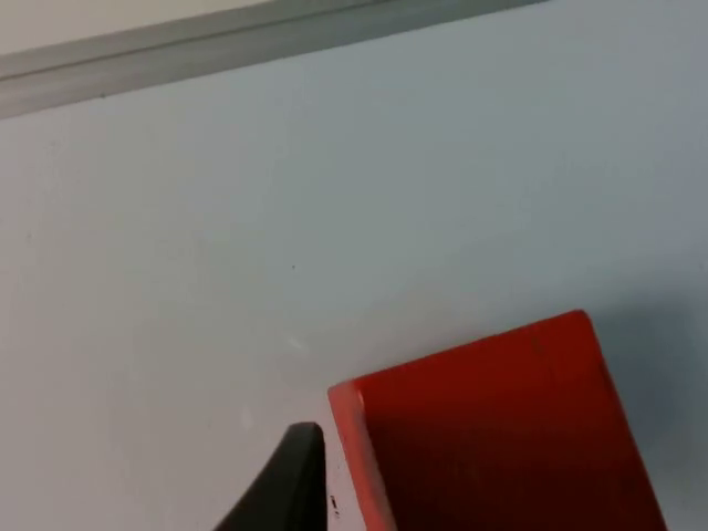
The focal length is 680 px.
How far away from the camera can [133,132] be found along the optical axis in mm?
195

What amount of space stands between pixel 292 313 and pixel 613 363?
9.5cm

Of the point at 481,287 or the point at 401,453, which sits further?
the point at 481,287

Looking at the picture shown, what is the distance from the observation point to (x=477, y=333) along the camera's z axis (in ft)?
0.64

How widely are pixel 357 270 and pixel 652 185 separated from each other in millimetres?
98

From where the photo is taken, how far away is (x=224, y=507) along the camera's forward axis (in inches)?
7.00

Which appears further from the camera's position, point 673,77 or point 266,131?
point 673,77

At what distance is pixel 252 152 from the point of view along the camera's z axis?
0.20m

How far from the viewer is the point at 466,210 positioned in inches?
8.02

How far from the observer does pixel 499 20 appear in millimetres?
219

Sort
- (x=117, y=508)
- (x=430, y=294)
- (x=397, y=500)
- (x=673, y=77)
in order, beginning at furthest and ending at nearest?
(x=673, y=77), (x=430, y=294), (x=117, y=508), (x=397, y=500)

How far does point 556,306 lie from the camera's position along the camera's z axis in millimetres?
201

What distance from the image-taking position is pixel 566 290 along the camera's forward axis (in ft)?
0.67

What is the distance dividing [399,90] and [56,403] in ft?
0.43

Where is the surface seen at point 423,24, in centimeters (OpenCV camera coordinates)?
(2.0, -8.0, 21.5)

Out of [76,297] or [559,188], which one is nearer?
[76,297]

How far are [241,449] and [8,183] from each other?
0.318 ft

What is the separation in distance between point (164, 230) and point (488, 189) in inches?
3.78

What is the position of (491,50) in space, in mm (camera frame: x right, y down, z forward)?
(42, -72, 216)

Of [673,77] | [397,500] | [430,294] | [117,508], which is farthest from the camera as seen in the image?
[673,77]

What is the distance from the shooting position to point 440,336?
0.20 meters

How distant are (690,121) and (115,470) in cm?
20.2

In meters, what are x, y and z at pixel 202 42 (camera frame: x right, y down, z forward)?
(-0.046, -0.070, 0.204)
